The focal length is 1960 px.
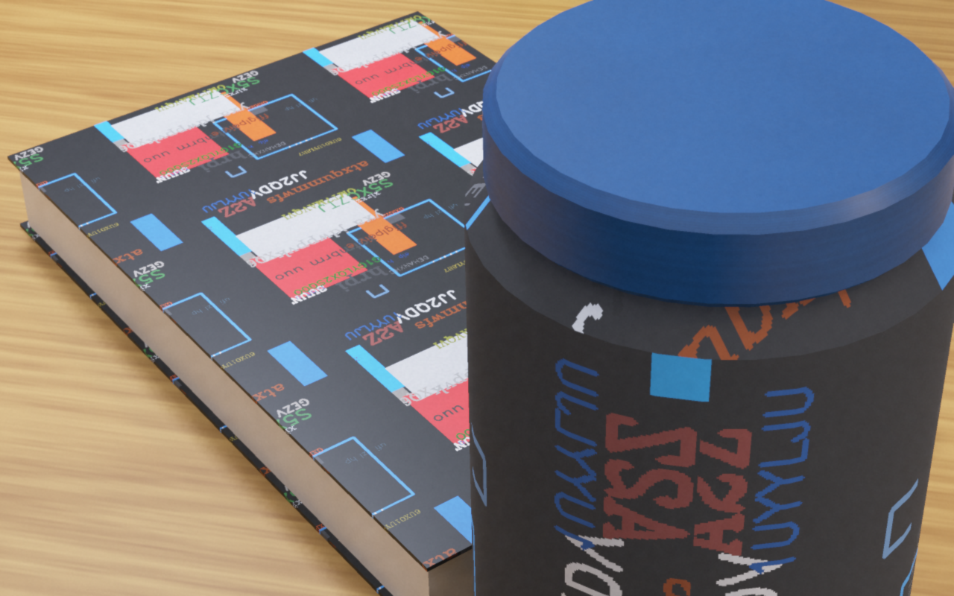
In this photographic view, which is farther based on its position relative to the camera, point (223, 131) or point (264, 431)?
point (223, 131)

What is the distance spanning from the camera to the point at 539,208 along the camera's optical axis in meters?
0.262

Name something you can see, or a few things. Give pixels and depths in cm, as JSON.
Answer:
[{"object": "jar", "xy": [707, 302], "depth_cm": 25.6}]

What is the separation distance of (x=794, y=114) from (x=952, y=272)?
1.24 inches

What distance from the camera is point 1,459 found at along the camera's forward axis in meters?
0.405

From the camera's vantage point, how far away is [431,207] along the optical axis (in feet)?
1.449

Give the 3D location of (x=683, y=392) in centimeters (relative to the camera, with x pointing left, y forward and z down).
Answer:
(-2.8, 26.2, 1.3)

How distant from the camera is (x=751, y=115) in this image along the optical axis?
0.269 metres

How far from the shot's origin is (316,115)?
475 mm

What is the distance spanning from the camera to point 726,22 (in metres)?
0.291

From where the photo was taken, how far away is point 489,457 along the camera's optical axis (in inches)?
11.67

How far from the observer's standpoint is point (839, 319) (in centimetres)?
26.1

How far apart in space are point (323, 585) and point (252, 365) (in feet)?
0.162

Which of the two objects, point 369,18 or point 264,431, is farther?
point 369,18

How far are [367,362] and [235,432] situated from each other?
34mm

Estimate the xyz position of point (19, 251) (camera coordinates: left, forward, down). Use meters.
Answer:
(0.109, 0.466, -0.011)

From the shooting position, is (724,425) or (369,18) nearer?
(724,425)

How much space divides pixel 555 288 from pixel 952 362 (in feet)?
0.606
